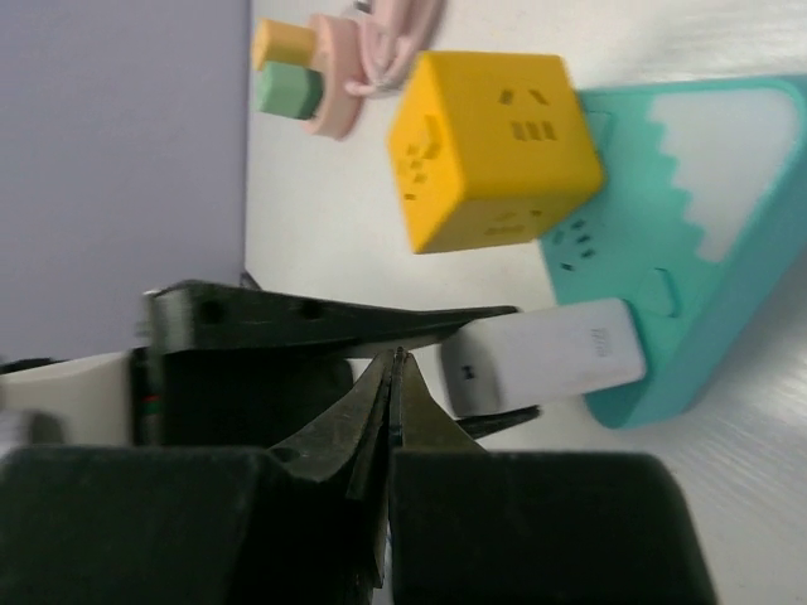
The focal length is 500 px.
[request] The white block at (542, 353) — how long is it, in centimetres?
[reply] close to 7.3 centimetres
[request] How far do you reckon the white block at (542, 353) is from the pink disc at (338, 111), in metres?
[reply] Best guess: 0.327 metres.
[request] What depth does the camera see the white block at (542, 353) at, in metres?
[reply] Maybe 0.165 metres.
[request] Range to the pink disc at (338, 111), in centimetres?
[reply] Somewhere near 41.8 centimetres.
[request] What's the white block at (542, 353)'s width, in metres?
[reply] Just about 0.030 metres.
